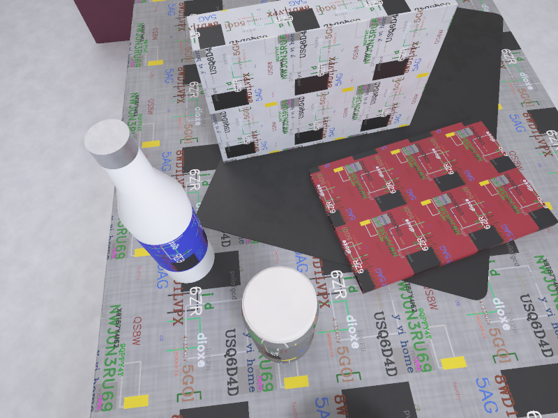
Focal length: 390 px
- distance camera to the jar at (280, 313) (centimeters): 29.8
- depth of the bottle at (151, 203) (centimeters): 30.7
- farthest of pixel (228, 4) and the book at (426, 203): pixel (228, 4)
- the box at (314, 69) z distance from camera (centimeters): 41.4
